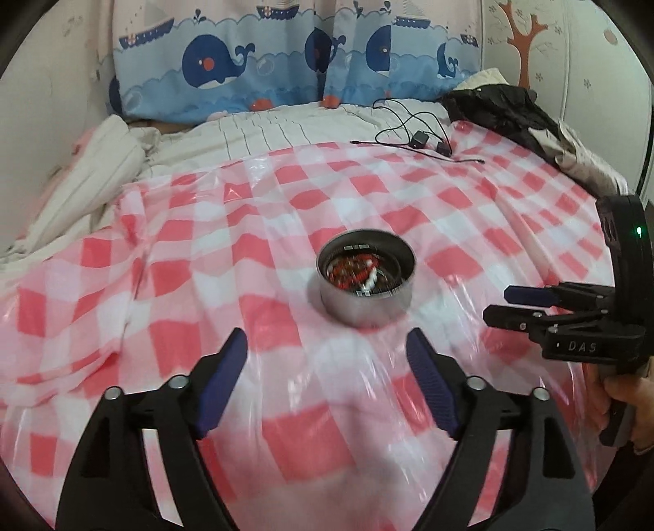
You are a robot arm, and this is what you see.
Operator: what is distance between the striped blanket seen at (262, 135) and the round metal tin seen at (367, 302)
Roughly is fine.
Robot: ~25 inches.
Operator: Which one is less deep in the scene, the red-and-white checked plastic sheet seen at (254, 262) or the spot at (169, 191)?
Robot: The red-and-white checked plastic sheet seen at (254, 262).
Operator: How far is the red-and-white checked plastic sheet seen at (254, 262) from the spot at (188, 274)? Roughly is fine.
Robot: ~3 inches.
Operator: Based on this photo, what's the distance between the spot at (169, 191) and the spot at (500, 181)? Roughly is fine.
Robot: ~28 inches.
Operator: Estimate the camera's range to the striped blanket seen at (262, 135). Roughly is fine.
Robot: ~25 inches.
